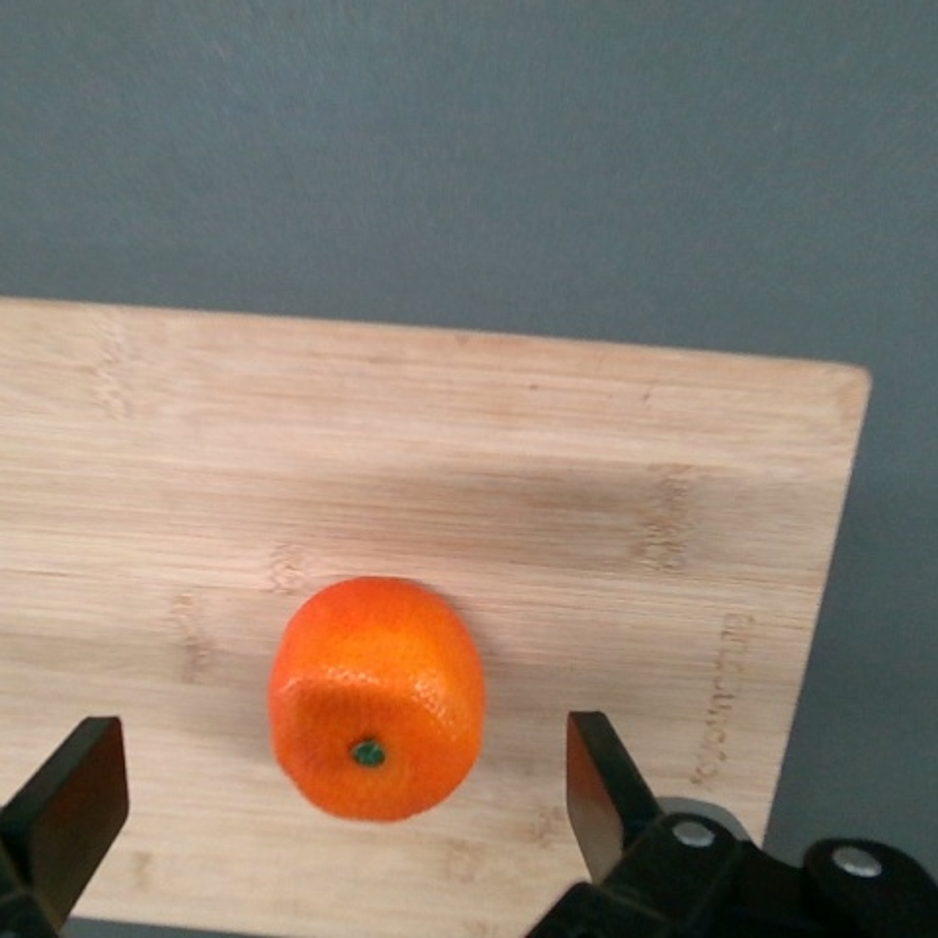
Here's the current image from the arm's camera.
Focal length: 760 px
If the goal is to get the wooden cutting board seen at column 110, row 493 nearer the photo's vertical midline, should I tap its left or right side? Left.
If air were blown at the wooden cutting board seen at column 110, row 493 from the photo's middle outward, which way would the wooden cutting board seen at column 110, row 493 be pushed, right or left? Left.
